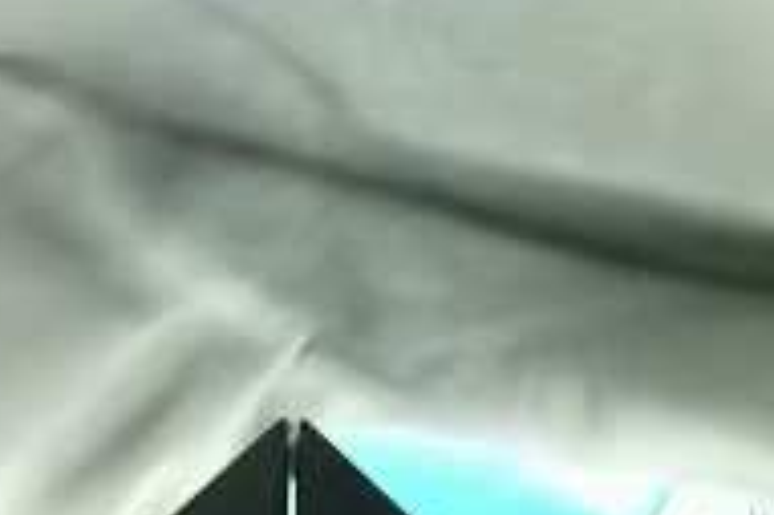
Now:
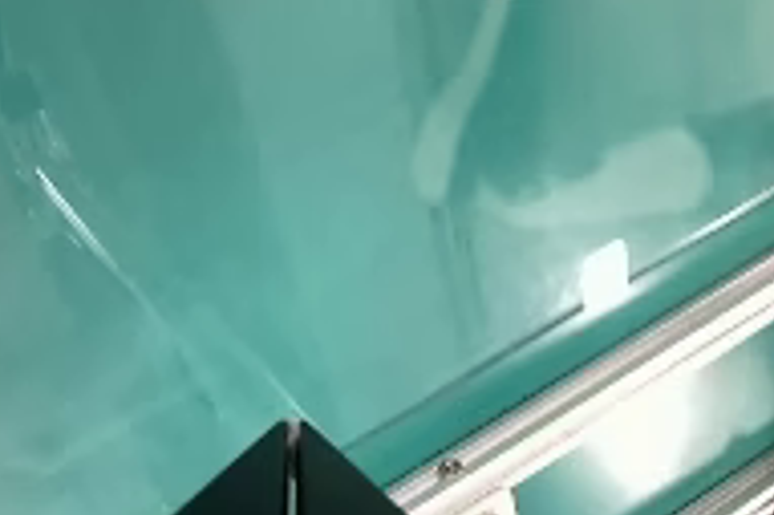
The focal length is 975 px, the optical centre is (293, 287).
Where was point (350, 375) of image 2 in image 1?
out of view
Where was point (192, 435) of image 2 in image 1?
out of view
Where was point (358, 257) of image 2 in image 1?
out of view
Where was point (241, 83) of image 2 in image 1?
out of view
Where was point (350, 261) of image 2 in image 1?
out of view
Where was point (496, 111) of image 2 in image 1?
out of view
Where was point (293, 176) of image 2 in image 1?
out of view
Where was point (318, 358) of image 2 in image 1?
out of view
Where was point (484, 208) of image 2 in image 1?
out of view
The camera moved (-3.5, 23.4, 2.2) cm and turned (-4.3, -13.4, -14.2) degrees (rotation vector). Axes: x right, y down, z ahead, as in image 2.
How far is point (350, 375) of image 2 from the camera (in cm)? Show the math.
Match in image 1: out of view, so can't triangulate
Estimated depth ≈ 36.7 cm
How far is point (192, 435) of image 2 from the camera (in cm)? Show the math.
Match in image 1: out of view, so can't triangulate
Estimated depth ≈ 34.1 cm
